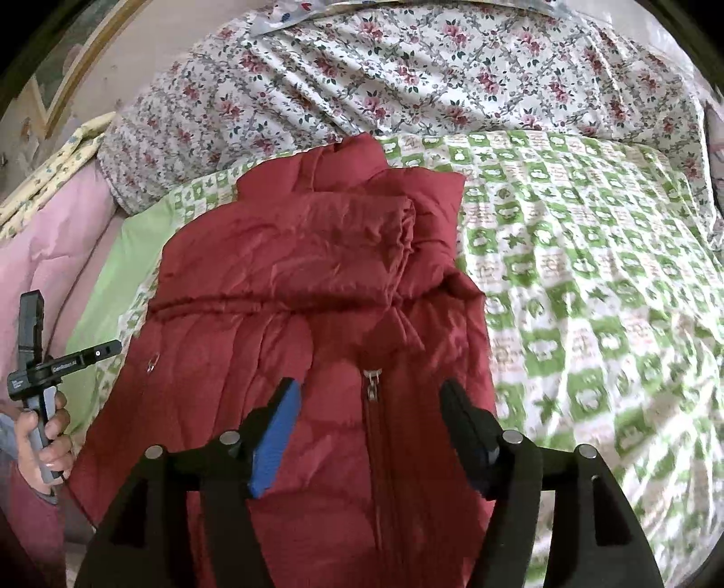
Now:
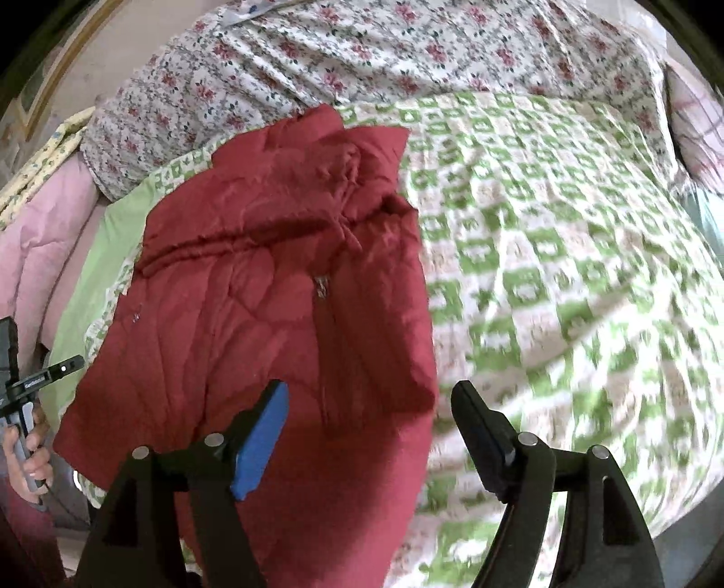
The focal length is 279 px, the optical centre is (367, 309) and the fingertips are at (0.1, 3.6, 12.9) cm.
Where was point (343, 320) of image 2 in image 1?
[400, 437]
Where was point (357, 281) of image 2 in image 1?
[416, 388]
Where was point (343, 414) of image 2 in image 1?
[401, 555]
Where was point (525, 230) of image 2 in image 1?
[591, 319]
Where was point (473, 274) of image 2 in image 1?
[538, 376]
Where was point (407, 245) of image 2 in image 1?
[478, 353]
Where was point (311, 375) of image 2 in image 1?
[362, 497]
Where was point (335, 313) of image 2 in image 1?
[389, 423]
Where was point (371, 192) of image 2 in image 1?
[429, 263]
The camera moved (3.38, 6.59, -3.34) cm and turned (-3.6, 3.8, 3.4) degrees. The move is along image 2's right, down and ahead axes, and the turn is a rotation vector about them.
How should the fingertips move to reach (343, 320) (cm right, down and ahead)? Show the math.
Same point in image 1: (400, 437)
Lens distortion: too large to triangulate
Depth ≈ 21.0 cm
Right of the camera = (x - centre x) * depth / focal length = (343 - 367) * 21.0 / 279 = -1.8 cm
Down from the camera = (y - centre y) * depth / focal length = (320 - 309) * 21.0 / 279 = 0.8 cm
Offset = (right, down, depth) - fingertips = (-1.8, 0.8, 21.0) - (0.1, 3.6, 12.9) = (-1.9, -2.8, 8.1) cm
Between the fingers? no
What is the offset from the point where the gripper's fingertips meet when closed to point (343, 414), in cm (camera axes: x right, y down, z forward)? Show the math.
Same point in image 1: (401, 555)
Lens distortion: too large to triangulate
Depth ≈ 15.8 cm
Right of the camera ≈ -1.4 cm
Down from the camera ≈ 6.3 cm
Offset = (right, down, depth) - fingertips = (-1.4, 6.3, 15.8) - (0.1, 3.6, 12.9) = (-1.5, 2.7, 2.9) cm
Between the fingers? no
